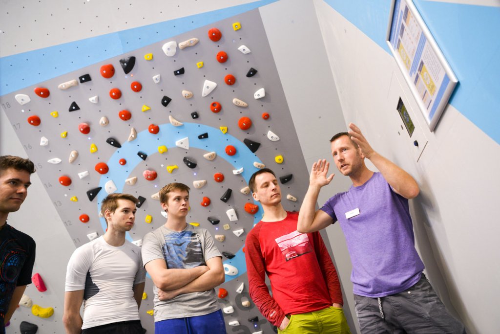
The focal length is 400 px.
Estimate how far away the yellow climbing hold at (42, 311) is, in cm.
353.9
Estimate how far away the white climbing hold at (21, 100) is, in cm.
350.6
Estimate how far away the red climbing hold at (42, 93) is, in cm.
346.7
